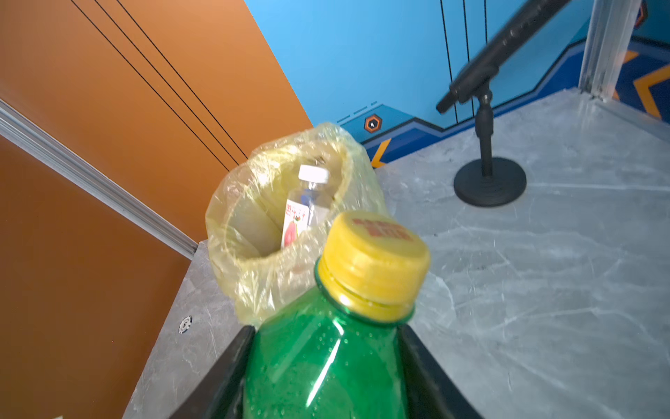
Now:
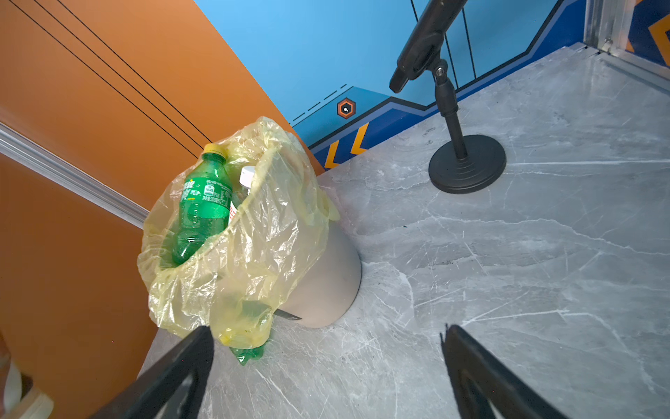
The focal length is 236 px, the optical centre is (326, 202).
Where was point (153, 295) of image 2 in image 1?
[244, 285]
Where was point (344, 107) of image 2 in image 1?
[371, 122]
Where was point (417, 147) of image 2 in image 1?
[438, 164]
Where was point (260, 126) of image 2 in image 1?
[326, 130]
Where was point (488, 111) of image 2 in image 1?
[503, 138]
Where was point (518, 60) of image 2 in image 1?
[526, 97]
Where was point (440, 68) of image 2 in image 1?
[486, 96]
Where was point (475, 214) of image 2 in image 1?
[504, 226]
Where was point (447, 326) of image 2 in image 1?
[490, 324]
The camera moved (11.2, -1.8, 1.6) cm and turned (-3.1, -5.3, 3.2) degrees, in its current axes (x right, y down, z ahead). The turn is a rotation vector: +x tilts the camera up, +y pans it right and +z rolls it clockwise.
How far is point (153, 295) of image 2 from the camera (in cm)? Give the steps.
Match in image 1: (244, 285)
Lens distortion: small
Without the rotation = (244, 285) rotated by (3.1, 5.3, -3.2) degrees = (273, 273)
Disparity in x = 273 − 153 = 120 px
Pixels from centre = 273 − 326 = -53 px
Depth = (focal length × move right − pixels from centre × move ahead) ÷ disparity = (236 × 11.2 − (-53) × 1.6) ÷ 120 = (2643.2 − (-84.8)) ÷ 120 = 2728 ÷ 120 = 22.7 cm
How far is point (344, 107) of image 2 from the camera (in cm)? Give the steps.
Match in image 1: (371, 122)
Lens distortion: small
Without the rotation = (371, 122) rotated by (3.1, 5.3, -3.2) degrees = (390, 102)
Disparity in x = 390 − 344 = 46 px
Pixels from centre = 390 − 326 = 64 px
Depth = (focal length × move right − pixels from centre × move ahead) ÷ disparity = (236 × 11.2 − 64 × 1.6) ÷ 46 = (2643.2 − 102.4) ÷ 46 = 2540.8 ÷ 46 = 55.2 cm
